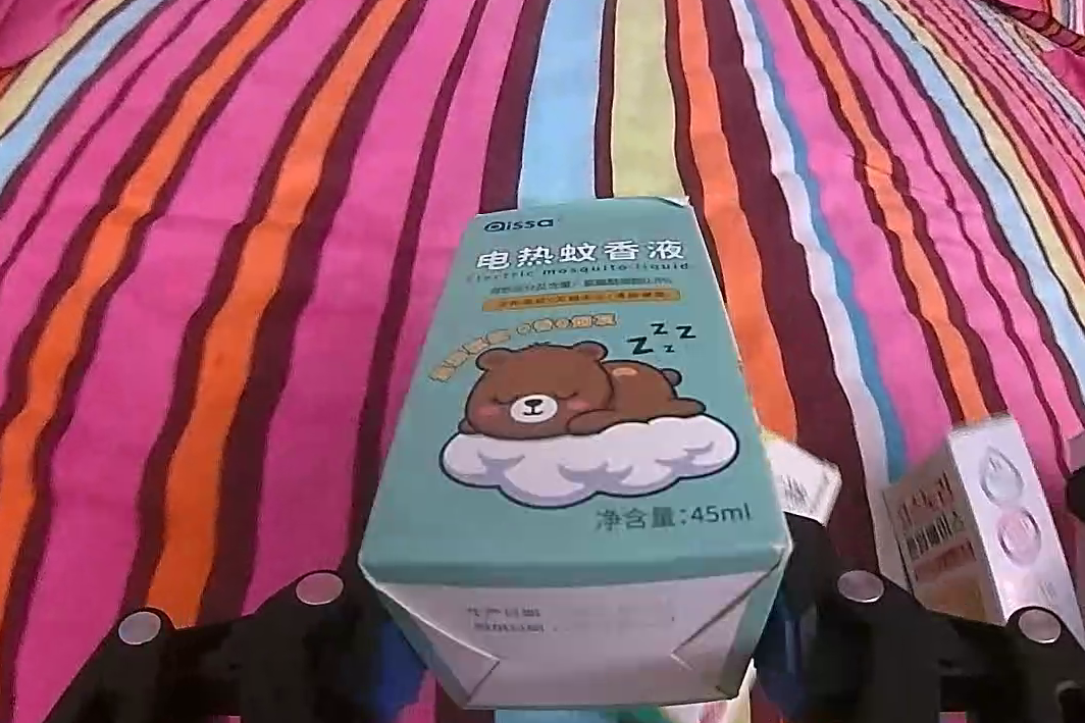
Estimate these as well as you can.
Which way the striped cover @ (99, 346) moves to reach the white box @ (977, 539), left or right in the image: right.
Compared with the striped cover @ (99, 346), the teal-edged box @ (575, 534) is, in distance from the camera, closer.
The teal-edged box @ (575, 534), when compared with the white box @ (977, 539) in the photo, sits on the left.
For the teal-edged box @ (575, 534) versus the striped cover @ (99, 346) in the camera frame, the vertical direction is down.
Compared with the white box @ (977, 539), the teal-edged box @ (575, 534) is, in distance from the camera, closer.
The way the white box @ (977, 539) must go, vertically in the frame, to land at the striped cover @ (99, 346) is up.
